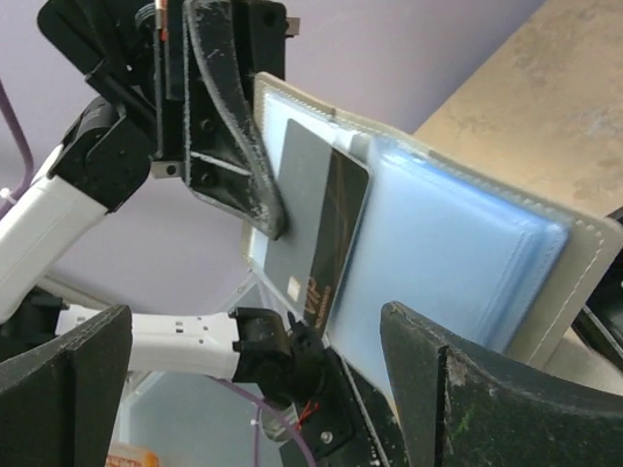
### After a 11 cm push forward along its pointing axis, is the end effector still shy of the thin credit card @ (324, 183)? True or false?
False

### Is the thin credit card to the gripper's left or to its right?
Right

